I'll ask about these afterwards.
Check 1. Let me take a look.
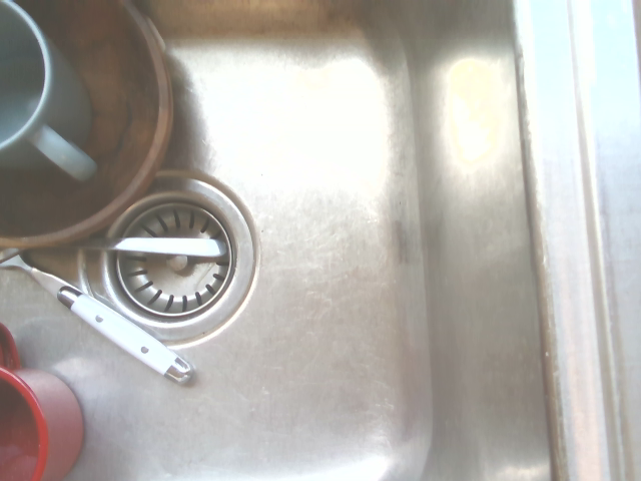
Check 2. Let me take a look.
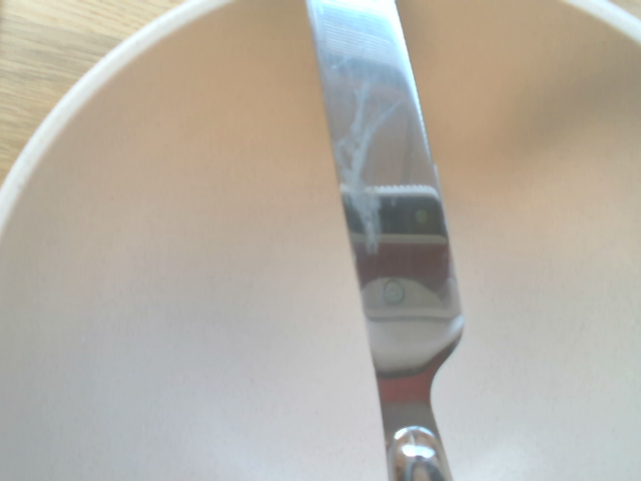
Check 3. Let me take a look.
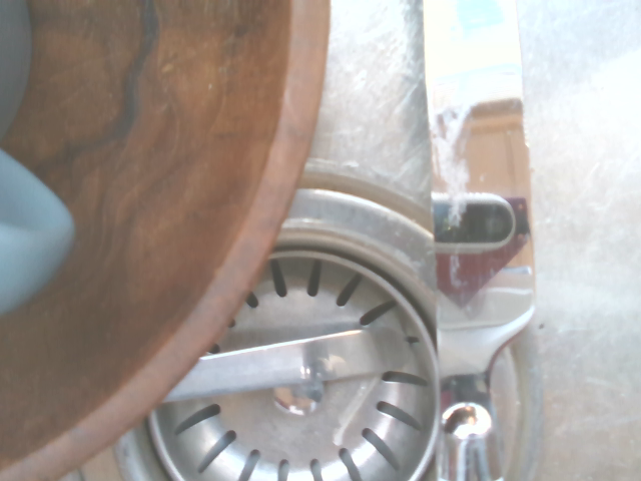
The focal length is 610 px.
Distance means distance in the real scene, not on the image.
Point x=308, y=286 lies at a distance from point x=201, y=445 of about fifty-three millimetres.
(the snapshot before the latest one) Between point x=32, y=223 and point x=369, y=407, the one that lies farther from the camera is point x=369, y=407.
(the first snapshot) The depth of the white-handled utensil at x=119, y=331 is three hundred ninety-five millimetres.
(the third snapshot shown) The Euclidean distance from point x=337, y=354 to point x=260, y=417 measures twenty-nine millimetres.
